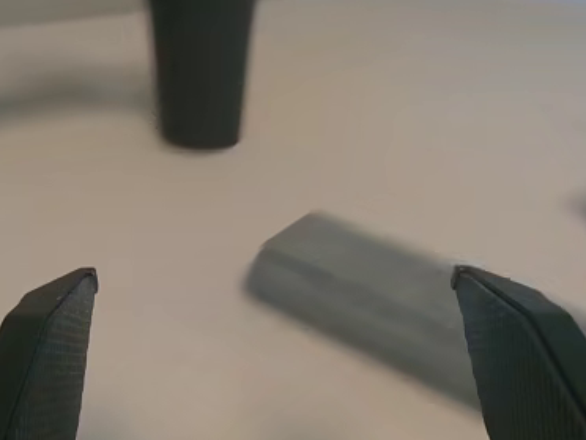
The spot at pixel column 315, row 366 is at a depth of 26 cm.
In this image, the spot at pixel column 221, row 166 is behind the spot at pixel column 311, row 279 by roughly 15 cm.
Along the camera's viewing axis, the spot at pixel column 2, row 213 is 35 cm out.
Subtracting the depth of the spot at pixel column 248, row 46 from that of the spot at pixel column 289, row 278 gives -16 cm.
